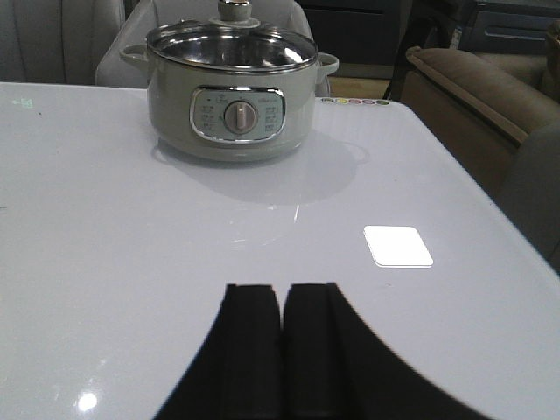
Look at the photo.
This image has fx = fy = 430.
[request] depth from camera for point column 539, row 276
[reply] Approx. 18.5 inches
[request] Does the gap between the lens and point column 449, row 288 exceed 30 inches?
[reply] No
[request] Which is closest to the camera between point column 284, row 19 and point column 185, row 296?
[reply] Point column 185, row 296
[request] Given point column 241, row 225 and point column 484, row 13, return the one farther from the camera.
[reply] Point column 484, row 13
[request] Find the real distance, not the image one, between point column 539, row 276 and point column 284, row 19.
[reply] Approx. 28.0 inches
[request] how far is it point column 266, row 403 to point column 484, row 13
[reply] Approx. 75.1 inches
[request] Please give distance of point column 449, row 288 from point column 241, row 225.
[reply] Approx. 9.1 inches
